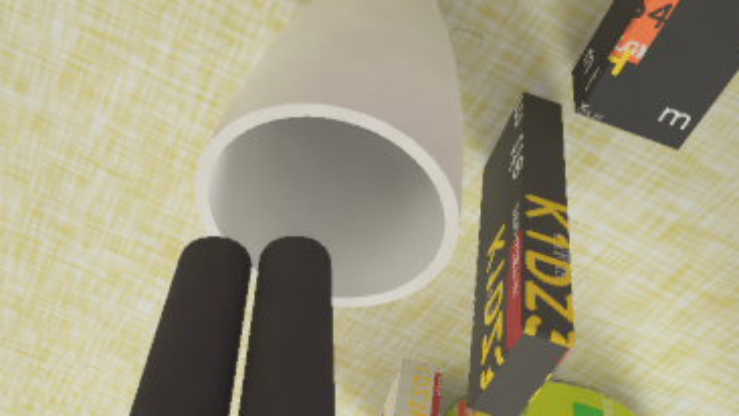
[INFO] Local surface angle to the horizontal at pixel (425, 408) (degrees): 90
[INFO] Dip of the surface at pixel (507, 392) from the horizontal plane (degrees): 0
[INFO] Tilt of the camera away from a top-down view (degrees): 43
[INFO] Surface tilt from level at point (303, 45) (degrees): 86
